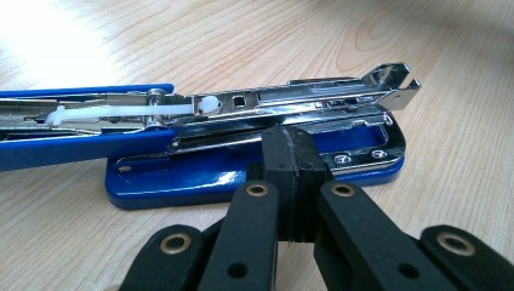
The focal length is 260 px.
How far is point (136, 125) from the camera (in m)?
0.093
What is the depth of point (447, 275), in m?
0.050
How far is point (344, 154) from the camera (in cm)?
11.4
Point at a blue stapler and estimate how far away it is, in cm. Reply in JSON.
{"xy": [177, 142], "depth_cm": 10.0}
